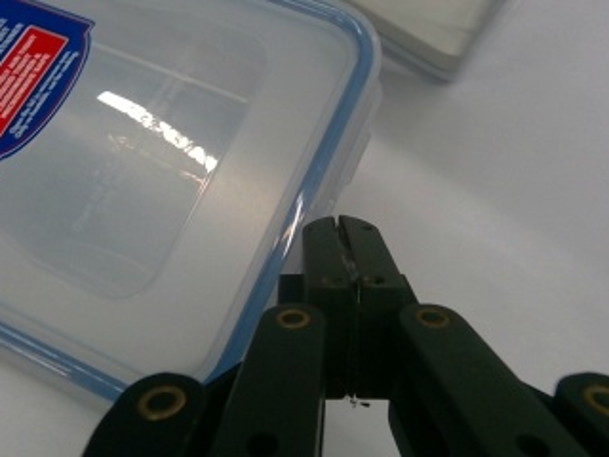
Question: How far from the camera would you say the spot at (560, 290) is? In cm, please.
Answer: 18.7 centimeters

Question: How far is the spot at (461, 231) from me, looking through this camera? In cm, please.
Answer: 19.4 centimeters

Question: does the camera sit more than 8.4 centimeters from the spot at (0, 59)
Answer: yes

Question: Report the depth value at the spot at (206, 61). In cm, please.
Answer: 18.0 centimeters

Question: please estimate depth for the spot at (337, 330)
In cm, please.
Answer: 8.1 centimeters

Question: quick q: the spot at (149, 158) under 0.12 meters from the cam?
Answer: no

